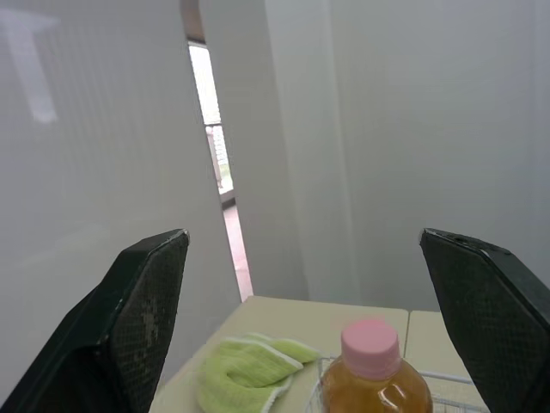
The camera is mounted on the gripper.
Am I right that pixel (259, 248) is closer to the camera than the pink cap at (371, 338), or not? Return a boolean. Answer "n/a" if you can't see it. false
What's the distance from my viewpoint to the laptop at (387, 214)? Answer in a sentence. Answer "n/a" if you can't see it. n/a
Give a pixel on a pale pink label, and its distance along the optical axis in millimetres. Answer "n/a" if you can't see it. n/a
